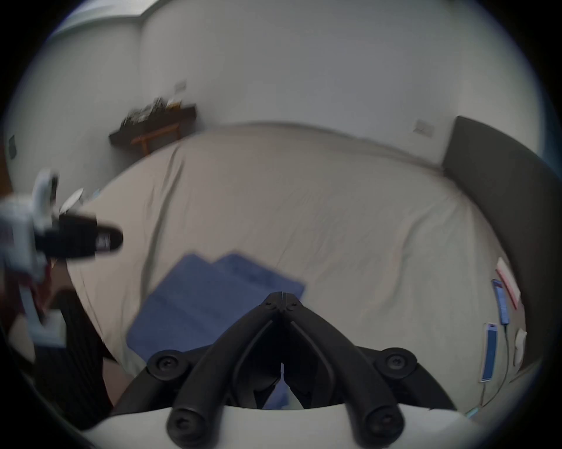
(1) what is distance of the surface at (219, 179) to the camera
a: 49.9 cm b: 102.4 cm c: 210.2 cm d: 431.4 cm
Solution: a
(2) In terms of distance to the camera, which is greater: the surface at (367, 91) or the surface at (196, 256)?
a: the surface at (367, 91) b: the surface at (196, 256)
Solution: a
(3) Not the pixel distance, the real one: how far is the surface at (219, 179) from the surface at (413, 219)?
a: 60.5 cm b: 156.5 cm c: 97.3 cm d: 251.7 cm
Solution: a
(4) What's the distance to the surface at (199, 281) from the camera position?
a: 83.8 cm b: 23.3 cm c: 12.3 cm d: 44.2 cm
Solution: b
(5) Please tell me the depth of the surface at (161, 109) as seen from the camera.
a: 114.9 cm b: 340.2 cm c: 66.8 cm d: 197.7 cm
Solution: a
